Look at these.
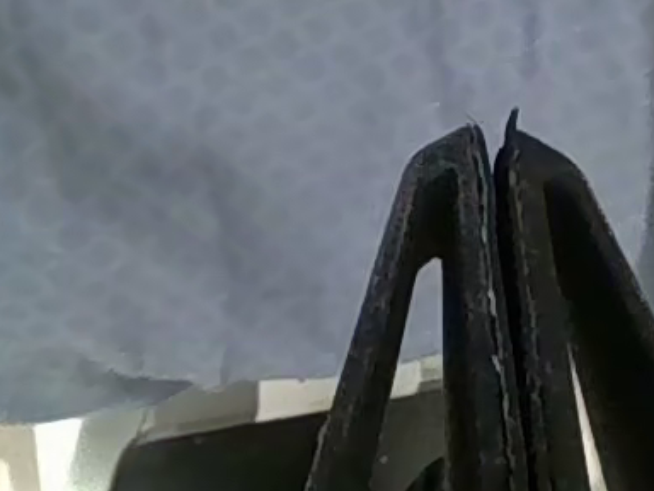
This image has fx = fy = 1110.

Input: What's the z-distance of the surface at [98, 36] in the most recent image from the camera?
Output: 201mm.
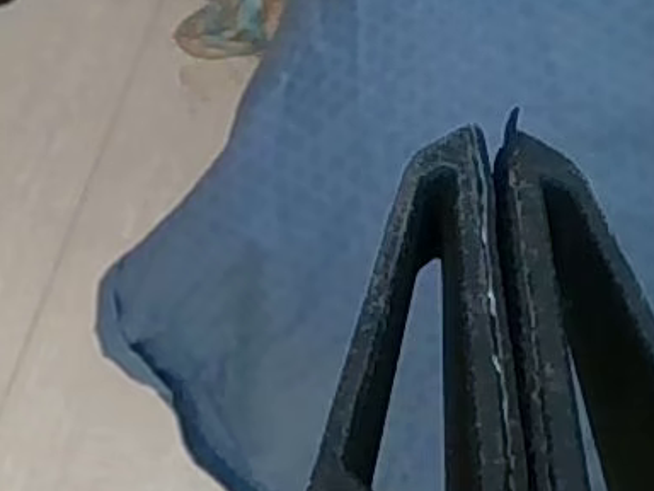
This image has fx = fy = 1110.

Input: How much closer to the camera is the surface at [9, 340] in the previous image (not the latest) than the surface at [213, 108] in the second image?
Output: 994mm.
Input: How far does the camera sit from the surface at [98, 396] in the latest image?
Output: 1023mm.
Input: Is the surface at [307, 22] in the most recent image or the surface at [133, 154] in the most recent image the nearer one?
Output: The surface at [307, 22] in the most recent image.
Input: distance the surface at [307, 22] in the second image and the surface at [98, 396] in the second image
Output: 729mm.
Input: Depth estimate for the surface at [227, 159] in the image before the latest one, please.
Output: 222mm.
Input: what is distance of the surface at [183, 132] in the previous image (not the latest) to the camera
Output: 215mm.
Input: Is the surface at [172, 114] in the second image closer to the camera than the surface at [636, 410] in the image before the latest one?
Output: No.
